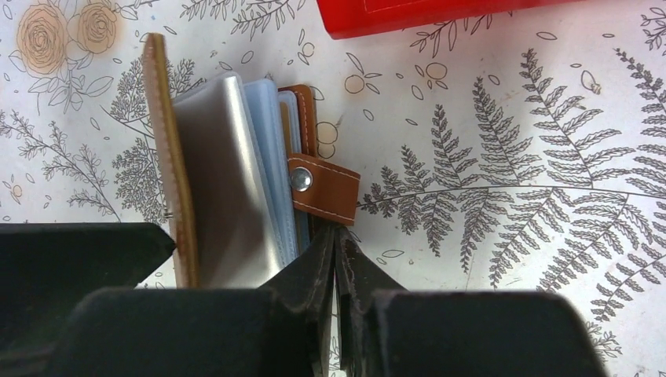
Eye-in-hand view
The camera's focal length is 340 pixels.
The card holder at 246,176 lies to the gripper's left.
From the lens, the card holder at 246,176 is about 13 centimetres away.
